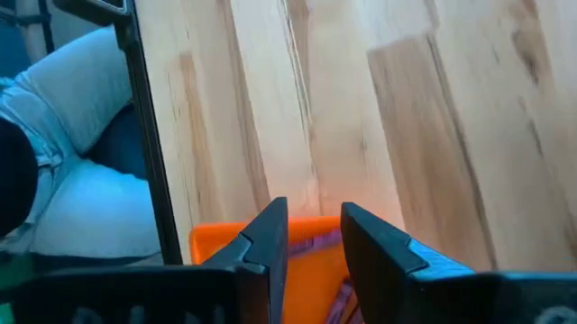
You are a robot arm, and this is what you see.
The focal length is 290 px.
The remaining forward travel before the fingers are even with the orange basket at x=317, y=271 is 6.5 centimetres.
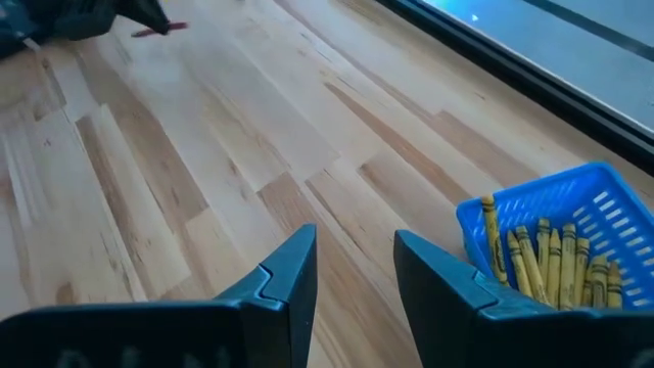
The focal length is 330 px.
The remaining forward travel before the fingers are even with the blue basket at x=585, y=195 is 13.2 centimetres.
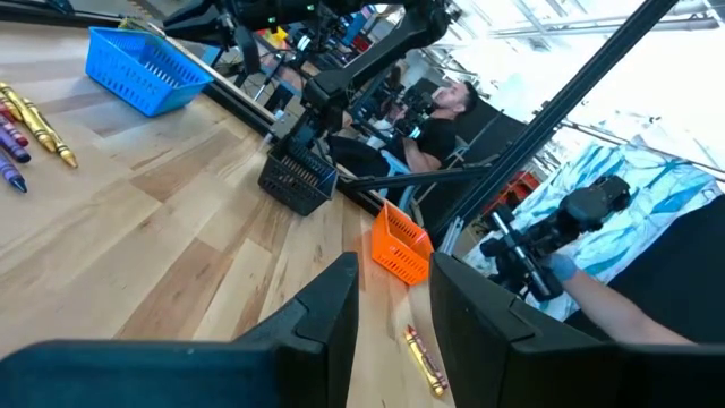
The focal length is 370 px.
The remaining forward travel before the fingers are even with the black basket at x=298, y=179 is 41.2 centimetres.
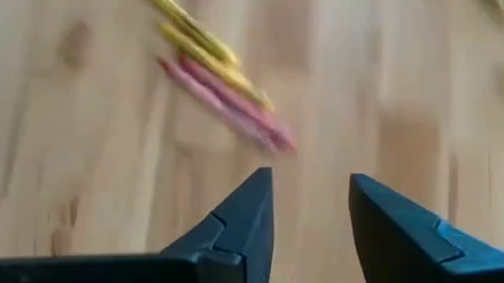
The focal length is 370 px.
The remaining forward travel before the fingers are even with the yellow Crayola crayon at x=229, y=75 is 13.4 centimetres.
